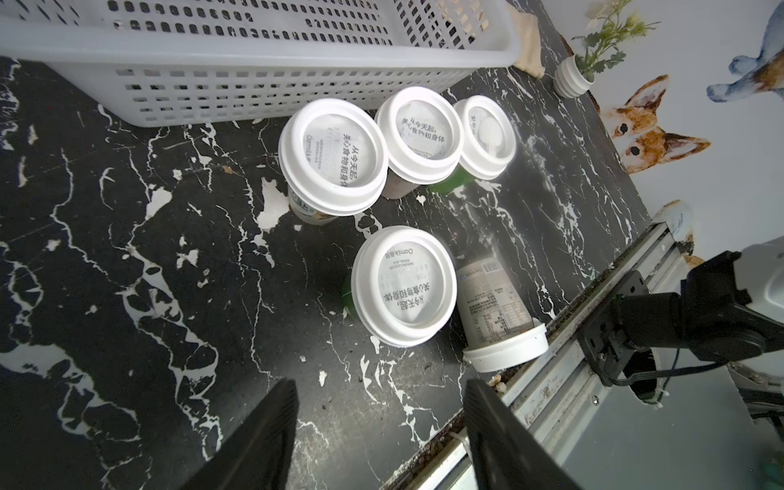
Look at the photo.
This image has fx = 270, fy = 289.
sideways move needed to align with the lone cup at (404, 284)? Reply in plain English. I need to move sideways to line up with the lone cup at (404, 284), and the move is 1.4cm right.
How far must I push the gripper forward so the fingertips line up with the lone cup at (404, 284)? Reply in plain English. The forward offset of the lone cup at (404, 284) from the gripper's fingertips along the gripper's axis is 8.4cm.
